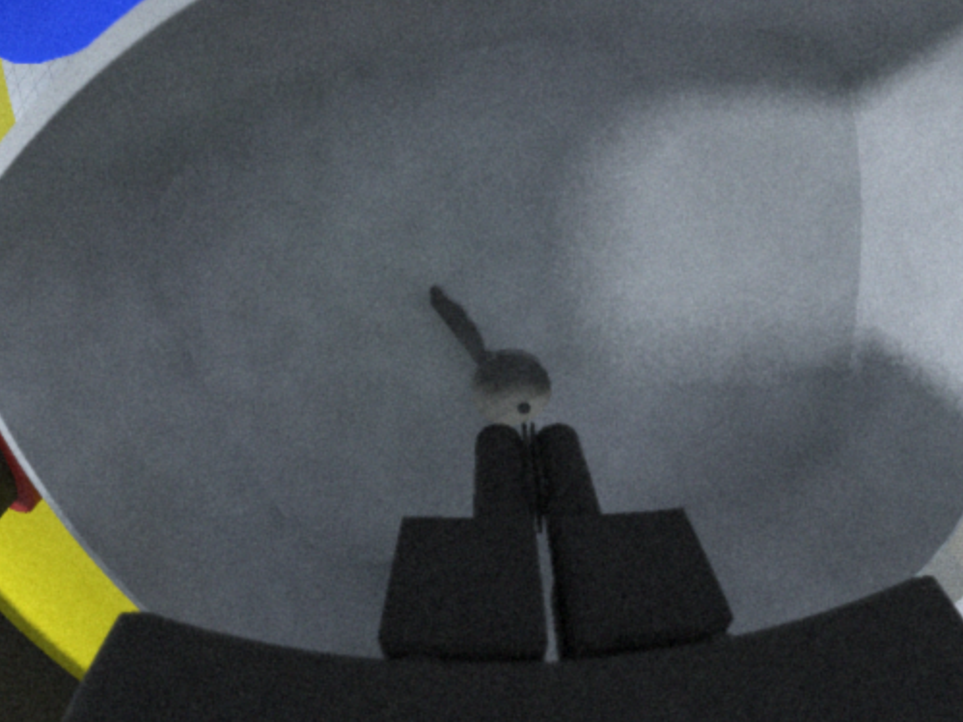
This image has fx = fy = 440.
The left-right offset of the bin @ column 568, row 221 with respect to the end effector is 1 centimeter to the right.
To line the gripper up with the point at column 273, row 336, it should move 7 centimeters to the left and 2 centimeters up.
In the tool frame, the point at column 442, row 298 is offset from the fingertips by 2 centimeters to the left, 3 centimeters up and 2 centimeters forward.
To bring the jaws onto the point at column 278, row 253 vertically in the wrist view, the gripper should travel 5 centimeters up.
Looking down the gripper's axis, the fingertips are behind the bin @ column 568, row 221 by 2 centimeters.
From the hand camera's perspective, the bin @ column 568, row 221 is offset from the gripper centerline by 5 centimeters up.
